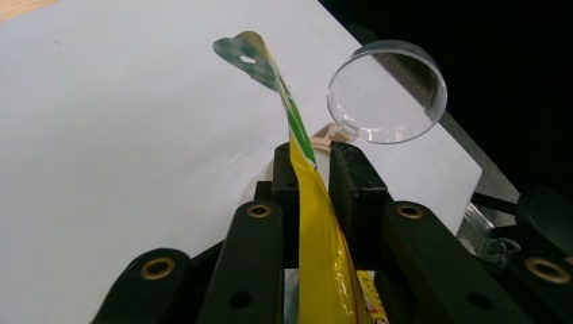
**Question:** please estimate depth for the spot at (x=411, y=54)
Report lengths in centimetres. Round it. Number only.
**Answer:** 17

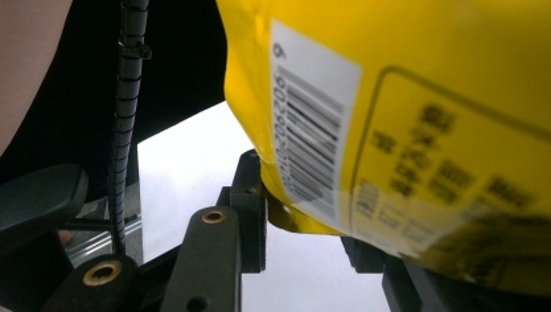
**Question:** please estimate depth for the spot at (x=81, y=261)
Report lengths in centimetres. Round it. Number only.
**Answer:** 116

